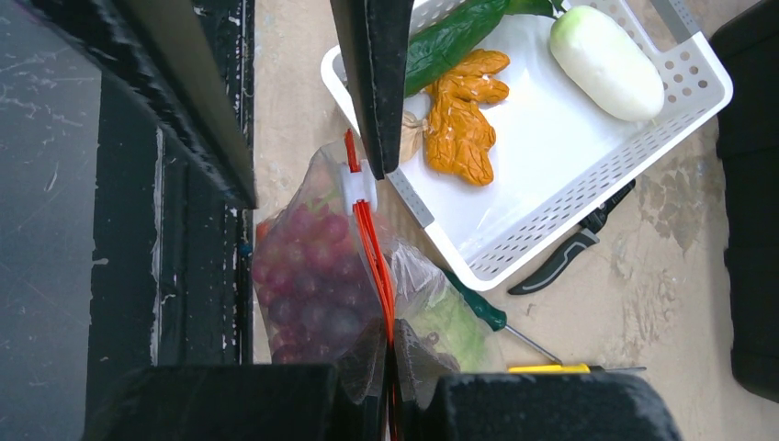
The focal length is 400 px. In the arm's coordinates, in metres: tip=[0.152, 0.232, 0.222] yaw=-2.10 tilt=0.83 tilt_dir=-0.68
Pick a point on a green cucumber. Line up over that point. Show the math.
Green cucumber: at (442, 45)
Where the gripper would land: (365, 299)
Gap right in the image ≈ 0.072 m
Gap up in the image ≈ 0.201 m
Image right, in the arm's axes = (cos(yaw), sin(yaw)) = (cos(-2.10), sin(-2.10)) = (-0.505, -0.863)
Image up, in the arm's axes = (-sin(yaw), cos(yaw)) = (0.863, -0.505)
Move = gap right × image right + gap up × image up = 0.072 × (-0.505, -0.863) + 0.201 × (0.863, -0.505) = (0.137, -0.164) m
Goal = tip + move = (0.152, 0.232) + (0.137, -0.164) = (0.289, 0.068) m
Distance to move = √(0.137² + (-0.164)²) = 0.214 m
Lined up to begin with (within 0.02 m)? 0.214 ≥ 0.02, so no
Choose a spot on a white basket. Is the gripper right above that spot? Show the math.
White basket: at (569, 153)
Where the gripper would land: (365, 299)
Gap right in the image ≈ 0.215 m
Gap up in the image ≈ 0.126 m
Image right, in the arm's axes = (cos(yaw), sin(yaw)) = (cos(-2.10), sin(-2.10)) = (-0.505, -0.863)
Image up, in the arm's axes = (-sin(yaw), cos(yaw)) = (0.863, -0.505)
Move = gap right × image right + gap up × image up = 0.215 × (-0.505, -0.863) + 0.126 × (0.863, -0.505) = (0.000, -0.249) m
Goal = tip + move = (0.152, 0.232) + (0.000, -0.249) = (0.152, -0.017) m
Distance to move = √(0.000² + (-0.249)²) = 0.249 m
Lined up (within 0.02 m)? 0.249 ≥ 0.02, so no
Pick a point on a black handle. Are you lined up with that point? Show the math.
Black handle: at (582, 239)
Where the gripper would land: (365, 299)
Gap right in the image ≈ 0.223 m
Gap up in the image ≈ 0.041 m
Image right, in the arm's axes = (cos(yaw), sin(yaw)) = (cos(-2.10), sin(-2.10)) = (-0.505, -0.863)
Image up, in the arm's axes = (-sin(yaw), cos(yaw)) = (0.863, -0.505)
Move = gap right × image right + gap up × image up = 0.223 × (-0.505, -0.863) + 0.041 × (0.863, -0.505) = (-0.077, -0.213) m
Goal = tip + move = (0.152, 0.232) + (-0.077, -0.213) = (0.075, 0.019) m
Distance to move = √((-0.077)² + (-0.213)²) = 0.226 m
Lined up (within 0.02 m)? 0.226 ≥ 0.02, so no
